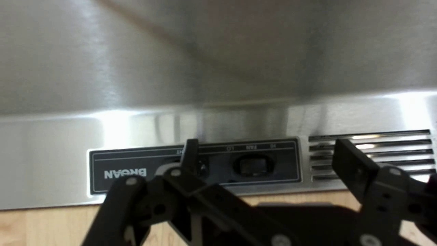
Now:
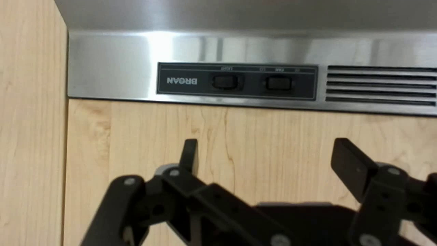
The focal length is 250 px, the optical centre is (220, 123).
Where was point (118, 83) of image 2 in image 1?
[33, 184]
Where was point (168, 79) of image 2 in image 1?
[106, 173]
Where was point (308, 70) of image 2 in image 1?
[286, 145]
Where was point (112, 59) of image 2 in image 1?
[22, 153]
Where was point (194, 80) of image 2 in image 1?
[143, 170]
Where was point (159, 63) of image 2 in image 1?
[91, 152]
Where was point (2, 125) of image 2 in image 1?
out of view
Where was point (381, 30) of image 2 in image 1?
[361, 92]
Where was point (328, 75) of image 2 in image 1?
[310, 148]
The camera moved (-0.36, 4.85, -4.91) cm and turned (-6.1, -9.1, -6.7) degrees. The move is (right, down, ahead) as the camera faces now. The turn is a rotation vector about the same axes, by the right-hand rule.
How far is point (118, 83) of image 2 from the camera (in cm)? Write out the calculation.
In image 1: (33, 184)
Lens distortion: small
With the camera's turn undone = (33, 184) rotated by (6.1, 9.1, 6.7) degrees = (87, 134)
Shift in y = 134 − 83 = 51 px
Pixels from centre = 134 − 123 = 11 px
Depth = (focal length × move down − pixels from centre × move ahead) ÷ shift = (250 × 4.85 − 11 × (-4.91)) ÷ 51 = (1212.5 − (-54.01)) ÷ 51 = 1266.51 ÷ 51 = 24.8 cm
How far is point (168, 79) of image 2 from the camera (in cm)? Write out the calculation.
In image 1: (106, 173)
Lens distortion: small
With the camera's turn undone = (106, 173) rotated by (6.1, 9.1, 6.7) degrees = (149, 133)
Shift in y = 133 − 79 = 54 px
Pixels from centre = 133 − 123 = 10 px
Depth = (focal length × move down − pixels from centre × move ahead) ÷ shift = (250 × 4.85 − 10 × (-4.91)) ÷ 54 = (1212.5 − (-49.1)) ÷ 54 = 1261.6 ÷ 54 = 23.4 cm
